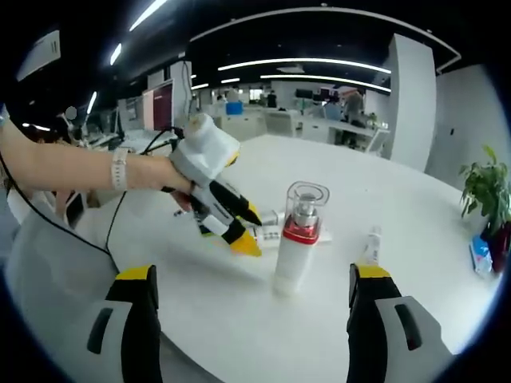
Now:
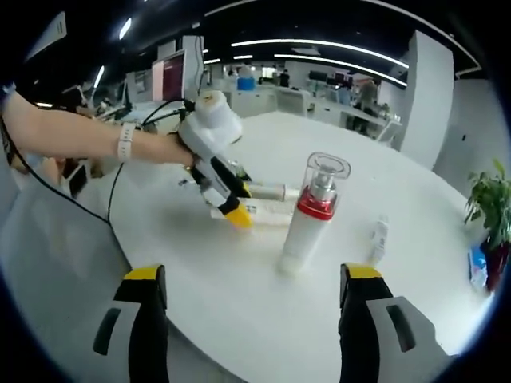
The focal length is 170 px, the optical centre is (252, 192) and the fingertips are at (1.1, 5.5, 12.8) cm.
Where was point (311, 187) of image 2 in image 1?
[294, 216]
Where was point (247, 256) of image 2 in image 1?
[243, 280]
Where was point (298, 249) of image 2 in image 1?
[289, 271]
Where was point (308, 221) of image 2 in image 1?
[295, 246]
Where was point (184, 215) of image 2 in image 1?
[181, 244]
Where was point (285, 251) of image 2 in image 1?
[277, 274]
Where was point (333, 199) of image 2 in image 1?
[315, 224]
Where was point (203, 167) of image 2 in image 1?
[200, 195]
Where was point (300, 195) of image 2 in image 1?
[284, 223]
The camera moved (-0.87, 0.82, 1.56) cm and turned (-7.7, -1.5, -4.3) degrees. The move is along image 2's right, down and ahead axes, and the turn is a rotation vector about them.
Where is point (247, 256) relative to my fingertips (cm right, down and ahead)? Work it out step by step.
Same point in image 1: (243, 280)
Lens distortion: small
With the camera's turn undone = (243, 280) rotated by (7.7, 1.5, 4.3) degrees = (242, 252)
Disparity in x = 242 - 247 = -5 px, too small to triangulate
Depth by eye ≈ 24.5 cm
Right of the camera ≈ -0.8 cm
Down from the camera ≈ 9.7 cm
Offset = (right, down, depth) - fingertips = (-0.8, 9.7, 24.5) - (1.1, 5.5, 12.8) = (-1.9, 4.2, 11.7) cm
Between the fingers? no
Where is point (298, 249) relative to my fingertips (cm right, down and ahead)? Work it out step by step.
Same point in image 1: (289, 271)
Lens distortion: small
With the camera's turn undone = (289, 271) rotated by (7.7, 1.5, 4.3) degrees = (287, 248)
Disparity in x = 287 - 298 = -11 px
Pixels from centre = 287 - 252 = 35 px
Depth = (focal length · move right - pixels from centre · move ahead) / disparity = (170 · (-0.87) - 35 · 1.56) / (-11) = (-147.9 - 54.6) / (-11) = -202.5 / (-11) = 18.4 cm
Right of the camera ≈ 5.3 cm
Down from the camera ≈ 6.6 cm
Offset = (right, down, depth) - fingertips = (5.3, 6.6, 18.4) - (1.1, 5.5, 12.8) = (4.2, 1.1, 5.6) cm
Between the fingers? no
